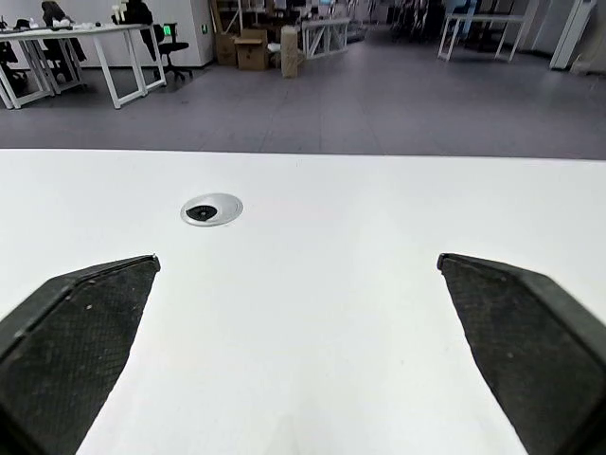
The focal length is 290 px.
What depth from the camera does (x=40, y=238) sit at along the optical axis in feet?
0.81

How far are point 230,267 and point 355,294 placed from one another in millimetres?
98

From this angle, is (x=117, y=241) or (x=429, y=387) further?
(x=117, y=241)

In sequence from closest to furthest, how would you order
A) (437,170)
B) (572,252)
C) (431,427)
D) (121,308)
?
(121,308) → (431,427) → (572,252) → (437,170)

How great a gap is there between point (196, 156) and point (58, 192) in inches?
5.99

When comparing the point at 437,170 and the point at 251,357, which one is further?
the point at 437,170

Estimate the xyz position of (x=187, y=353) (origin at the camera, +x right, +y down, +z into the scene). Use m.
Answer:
(-0.066, 0.063, 0.168)

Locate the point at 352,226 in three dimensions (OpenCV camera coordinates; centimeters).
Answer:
(4.8, -1.7, 26.8)

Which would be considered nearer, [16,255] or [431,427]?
[431,427]

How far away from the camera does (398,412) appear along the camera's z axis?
0.15 metres

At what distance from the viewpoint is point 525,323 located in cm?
6.2

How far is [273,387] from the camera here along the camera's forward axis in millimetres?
155

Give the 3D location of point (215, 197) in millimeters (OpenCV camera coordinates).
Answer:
(-90, -49, 301)

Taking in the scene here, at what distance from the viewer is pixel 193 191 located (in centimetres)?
30.9

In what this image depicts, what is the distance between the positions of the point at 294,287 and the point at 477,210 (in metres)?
0.21

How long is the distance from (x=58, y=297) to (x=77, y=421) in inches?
1.12

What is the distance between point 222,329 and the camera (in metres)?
0.18

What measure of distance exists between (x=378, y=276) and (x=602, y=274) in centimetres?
18.1

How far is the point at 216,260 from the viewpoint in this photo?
23.0 centimetres

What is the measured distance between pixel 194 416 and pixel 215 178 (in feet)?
0.83

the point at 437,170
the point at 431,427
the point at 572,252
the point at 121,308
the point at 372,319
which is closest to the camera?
the point at 121,308

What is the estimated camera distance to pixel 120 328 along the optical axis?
0.263 ft

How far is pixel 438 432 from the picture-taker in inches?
5.63
